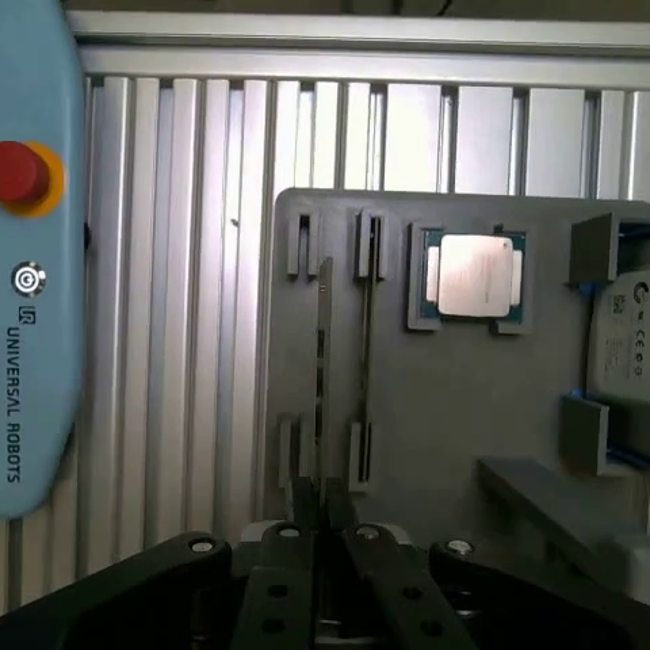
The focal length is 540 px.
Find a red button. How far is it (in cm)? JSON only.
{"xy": [12, 175], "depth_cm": 24.5}
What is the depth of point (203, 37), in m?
0.300
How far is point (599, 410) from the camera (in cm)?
25.3
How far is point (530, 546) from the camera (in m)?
0.290
